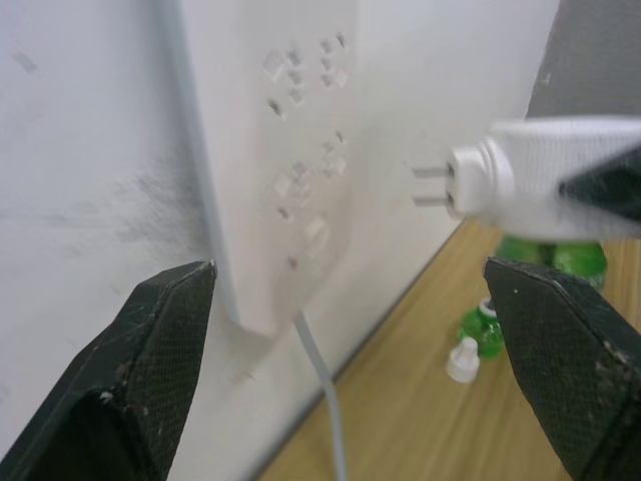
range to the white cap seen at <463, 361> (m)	0.34
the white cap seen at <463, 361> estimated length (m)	0.04
